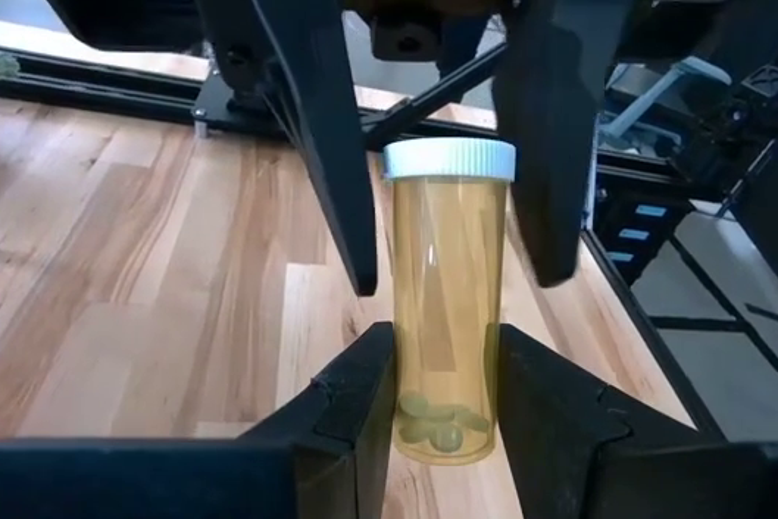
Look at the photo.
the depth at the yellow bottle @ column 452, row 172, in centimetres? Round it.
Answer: The depth is 9 centimetres.
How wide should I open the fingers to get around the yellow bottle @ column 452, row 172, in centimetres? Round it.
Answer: Close to 2 centimetres.
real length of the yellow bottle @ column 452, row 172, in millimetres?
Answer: It's 64 millimetres long.
